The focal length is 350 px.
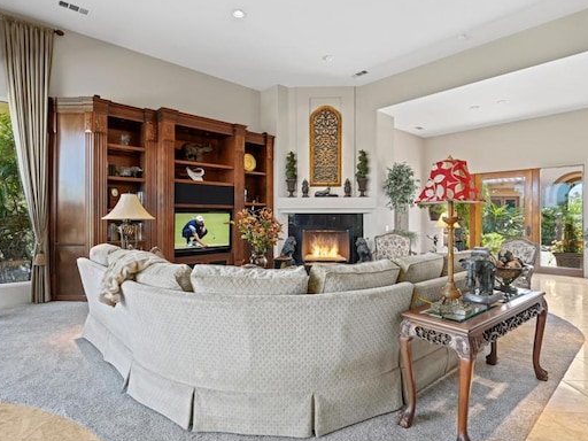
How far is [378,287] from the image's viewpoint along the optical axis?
2.11 meters

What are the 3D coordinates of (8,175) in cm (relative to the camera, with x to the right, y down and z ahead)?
(-367, -58, 435)

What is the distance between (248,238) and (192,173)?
2165 mm

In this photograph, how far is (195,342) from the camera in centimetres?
190

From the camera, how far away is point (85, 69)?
490cm

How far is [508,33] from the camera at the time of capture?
503cm

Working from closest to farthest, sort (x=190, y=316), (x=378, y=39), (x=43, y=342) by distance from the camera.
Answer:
(x=190, y=316), (x=43, y=342), (x=378, y=39)

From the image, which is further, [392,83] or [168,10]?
[392,83]

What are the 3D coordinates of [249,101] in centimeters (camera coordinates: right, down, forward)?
(-90, -238, 698)

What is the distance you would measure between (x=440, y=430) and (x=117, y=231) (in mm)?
4571

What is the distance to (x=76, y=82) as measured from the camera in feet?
15.8

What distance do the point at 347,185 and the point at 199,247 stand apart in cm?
298

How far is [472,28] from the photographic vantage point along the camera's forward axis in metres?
4.88

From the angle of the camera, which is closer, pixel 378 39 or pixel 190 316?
pixel 190 316

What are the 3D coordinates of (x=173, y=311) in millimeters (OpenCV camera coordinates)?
(-667, 505, 1911)

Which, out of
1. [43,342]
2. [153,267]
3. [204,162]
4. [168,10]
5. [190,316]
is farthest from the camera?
[204,162]

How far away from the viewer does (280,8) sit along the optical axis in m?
4.32

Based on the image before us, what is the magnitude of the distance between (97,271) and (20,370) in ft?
3.03

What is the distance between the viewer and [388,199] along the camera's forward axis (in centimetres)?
691

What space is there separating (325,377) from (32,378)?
7.10ft

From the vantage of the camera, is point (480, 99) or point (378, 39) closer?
point (378, 39)

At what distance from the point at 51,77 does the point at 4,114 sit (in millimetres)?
761

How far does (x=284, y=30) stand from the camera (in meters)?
4.83
